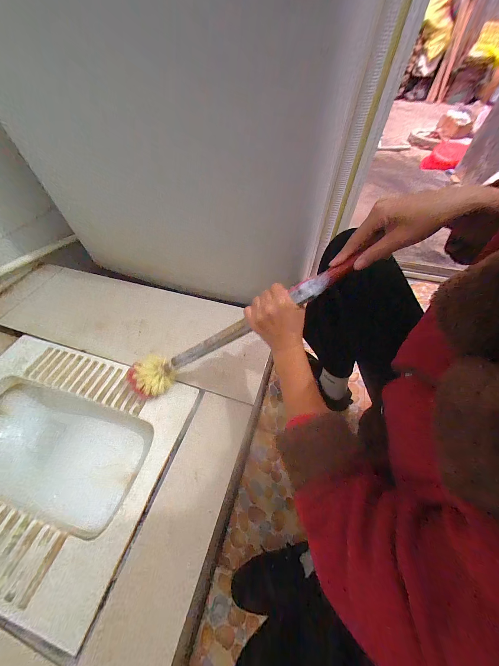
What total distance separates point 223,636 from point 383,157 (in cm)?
297.3

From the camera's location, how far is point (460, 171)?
1.48 meters

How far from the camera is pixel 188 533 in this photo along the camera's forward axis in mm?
393

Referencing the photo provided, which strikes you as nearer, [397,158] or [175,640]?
[175,640]

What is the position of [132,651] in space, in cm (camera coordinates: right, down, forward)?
(-16.1, 43.8, 31.8)

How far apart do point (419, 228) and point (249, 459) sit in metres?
0.62

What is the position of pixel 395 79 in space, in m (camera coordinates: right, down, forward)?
(0.389, -0.676, 0.617)

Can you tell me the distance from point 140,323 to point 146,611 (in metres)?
0.57

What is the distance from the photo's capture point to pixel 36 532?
395 millimetres

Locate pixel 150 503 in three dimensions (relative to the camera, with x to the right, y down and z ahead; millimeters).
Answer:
(-178, 306, 414)

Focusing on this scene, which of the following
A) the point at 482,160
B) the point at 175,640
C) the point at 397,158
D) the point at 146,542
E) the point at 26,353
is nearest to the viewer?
the point at 175,640

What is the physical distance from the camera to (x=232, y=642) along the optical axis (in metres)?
0.45

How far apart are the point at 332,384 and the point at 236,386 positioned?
256mm

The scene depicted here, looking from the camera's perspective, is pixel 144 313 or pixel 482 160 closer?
pixel 144 313

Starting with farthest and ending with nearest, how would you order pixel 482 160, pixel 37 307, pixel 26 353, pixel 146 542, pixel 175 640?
pixel 482 160, pixel 37 307, pixel 26 353, pixel 146 542, pixel 175 640

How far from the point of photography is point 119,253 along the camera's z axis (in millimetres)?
713

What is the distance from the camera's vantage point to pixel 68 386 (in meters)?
0.55

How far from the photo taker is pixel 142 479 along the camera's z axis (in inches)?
17.06

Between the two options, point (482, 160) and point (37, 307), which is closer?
point (37, 307)

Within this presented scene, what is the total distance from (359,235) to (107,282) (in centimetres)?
77.8

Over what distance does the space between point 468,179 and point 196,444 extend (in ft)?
6.87

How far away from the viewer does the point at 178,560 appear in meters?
0.37

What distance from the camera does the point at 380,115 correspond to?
67.7 cm
